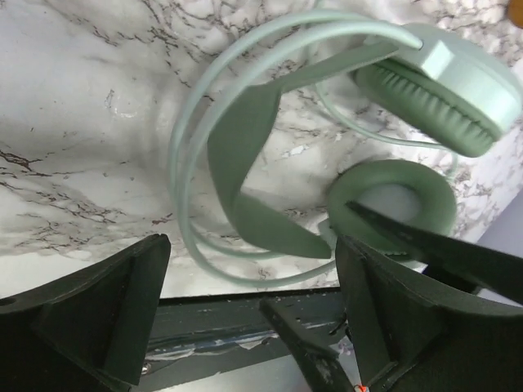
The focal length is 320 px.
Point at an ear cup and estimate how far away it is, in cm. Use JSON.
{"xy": [413, 97], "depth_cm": 18.3}
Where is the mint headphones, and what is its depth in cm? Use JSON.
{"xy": [427, 75], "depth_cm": 17.2}
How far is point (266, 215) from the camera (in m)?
0.24
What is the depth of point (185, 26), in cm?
15.8
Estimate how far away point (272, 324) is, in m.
0.21
